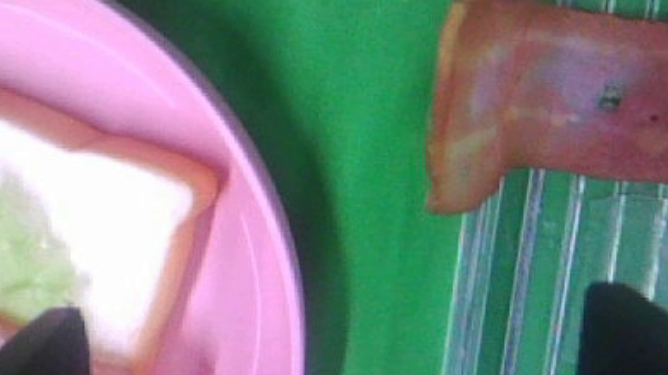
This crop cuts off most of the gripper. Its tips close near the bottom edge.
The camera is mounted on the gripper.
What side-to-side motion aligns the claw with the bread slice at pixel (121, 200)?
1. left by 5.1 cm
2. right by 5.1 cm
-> 1
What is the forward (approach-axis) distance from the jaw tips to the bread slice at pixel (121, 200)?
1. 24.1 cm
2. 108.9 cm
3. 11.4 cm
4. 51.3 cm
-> 3
